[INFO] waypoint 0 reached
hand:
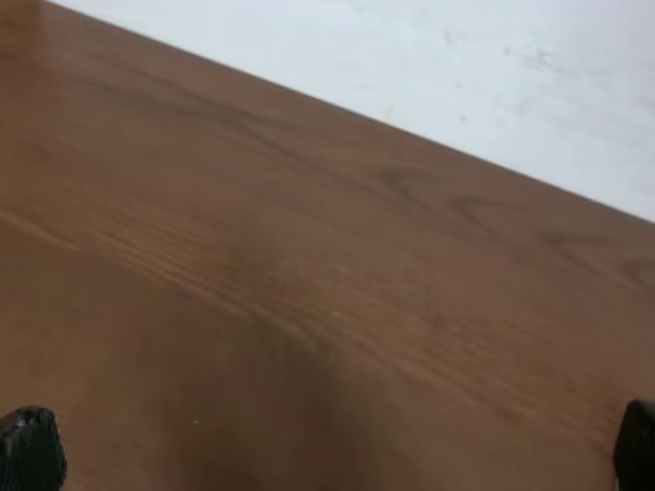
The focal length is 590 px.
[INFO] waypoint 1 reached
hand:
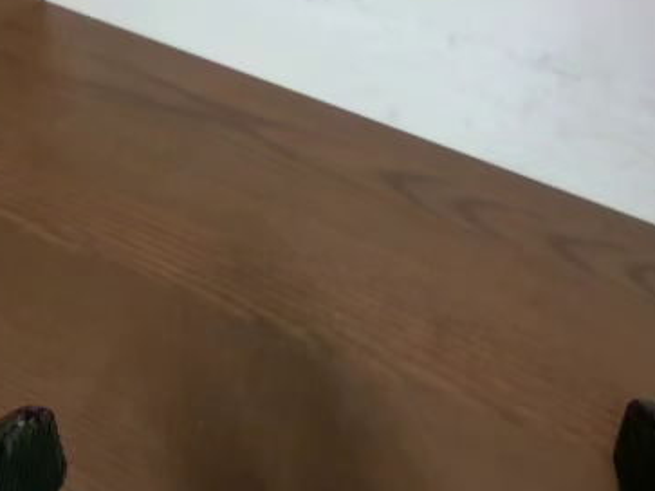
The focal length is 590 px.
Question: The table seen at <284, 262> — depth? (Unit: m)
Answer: The z-distance from the camera to the table seen at <284, 262> is 0.554 m.

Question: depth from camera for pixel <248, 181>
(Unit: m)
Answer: Looking through the camera, pixel <248, 181> is about 0.621 m away.

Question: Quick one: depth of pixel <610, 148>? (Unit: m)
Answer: As far as I can tell, pixel <610, 148> is 0.666 m from the camera.

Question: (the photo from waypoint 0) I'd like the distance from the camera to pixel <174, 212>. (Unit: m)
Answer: Pixel <174, 212> sits 0.569 m from the camera.

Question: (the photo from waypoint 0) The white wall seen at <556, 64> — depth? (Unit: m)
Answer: Seen from the camera, the white wall seen at <556, 64> lies at a depth of 0.623 m.

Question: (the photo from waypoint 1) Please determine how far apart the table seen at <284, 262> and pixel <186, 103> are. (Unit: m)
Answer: A string stretched from the table seen at <284, 262> to pixel <186, 103> would measure 0.260 m.

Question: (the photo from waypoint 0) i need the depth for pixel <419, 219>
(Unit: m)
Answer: In camera coordinates, pixel <419, 219> has a depth of 0.632 m.

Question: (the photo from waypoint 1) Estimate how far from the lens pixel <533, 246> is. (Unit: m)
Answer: Measured from the camera, pixel <533, 246> is 0.641 m away.

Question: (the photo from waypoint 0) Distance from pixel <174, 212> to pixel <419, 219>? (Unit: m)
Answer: Pixel <174, 212> lies at a distance from pixel <419, 219> of about 0.256 m.

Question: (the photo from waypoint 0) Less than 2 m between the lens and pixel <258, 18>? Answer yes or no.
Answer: Yes

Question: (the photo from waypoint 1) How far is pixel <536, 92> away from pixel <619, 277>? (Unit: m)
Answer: Pixel <536, 92> and pixel <619, 277> are 0.221 m apart.

